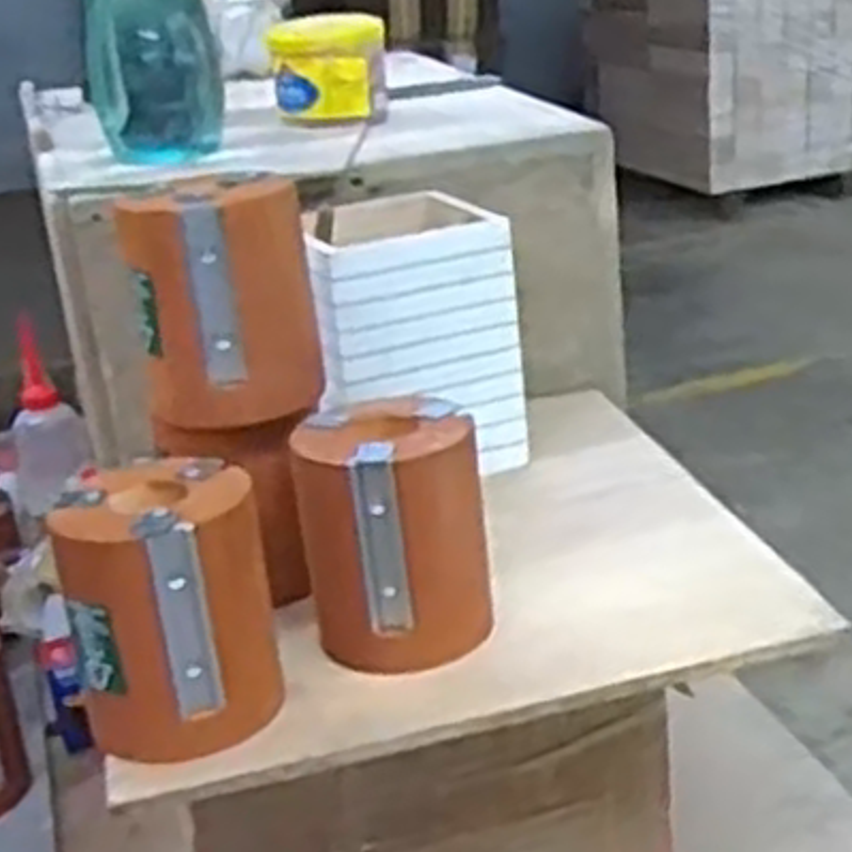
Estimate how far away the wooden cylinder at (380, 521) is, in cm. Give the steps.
Endpoints: (391, 401), (391, 675)
Actual span ≈ 12.2 cm
Span in the image = 675 - 401 = 274 px
Focal length ≈ 1410 px
Distance = focal length × actual span / span in the image = 1410 × 12.2 / 274 = 62.8 cm
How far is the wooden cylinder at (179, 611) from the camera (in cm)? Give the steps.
Endpoints: (138, 461), (197, 760)
Actual span ≈ 12.4 cm
Span in the image = √((197 - 138)² + (760 - 461)²) = 305 px
Distance = focal length × actual span / span in the image = 1410 × 12.4 / 305 = 57.3 cm
